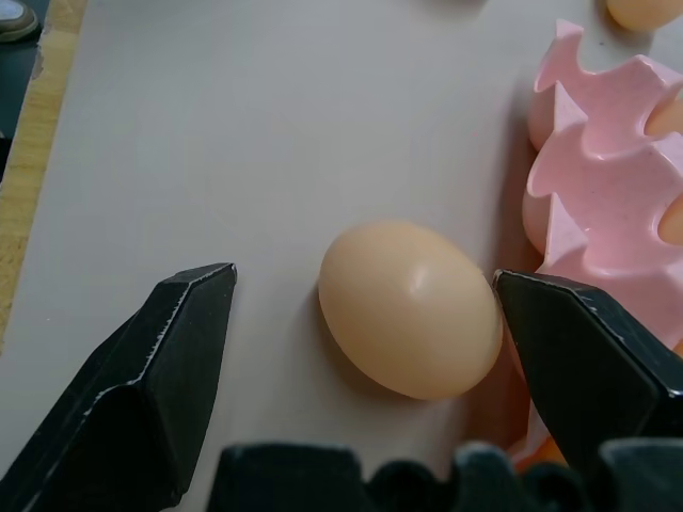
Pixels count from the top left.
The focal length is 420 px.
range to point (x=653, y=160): 13.0 centimetres
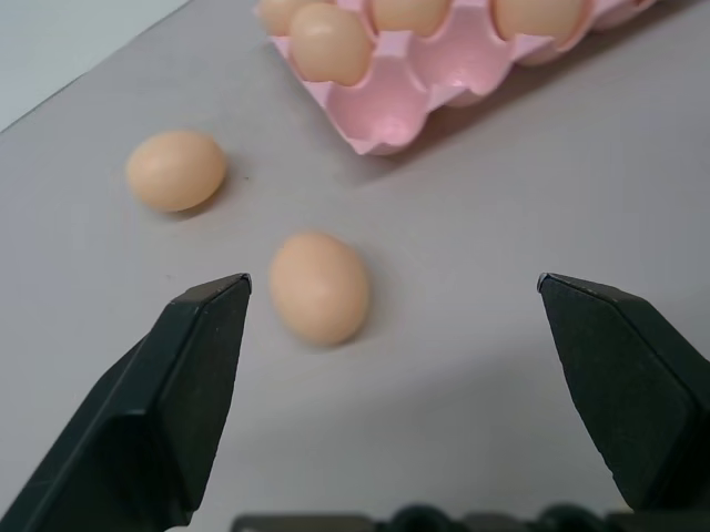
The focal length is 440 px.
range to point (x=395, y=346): 17.6 centimetres
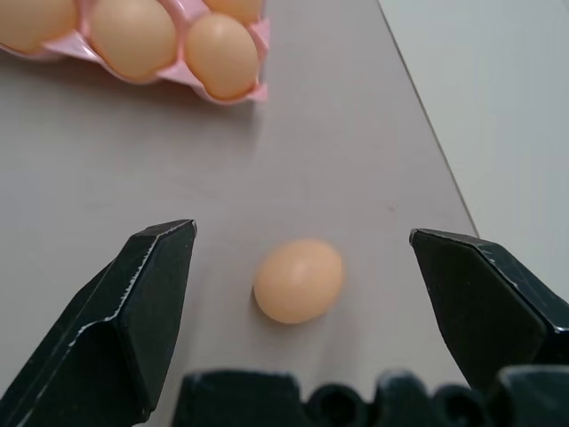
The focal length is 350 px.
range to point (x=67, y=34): 15.2 centimetres
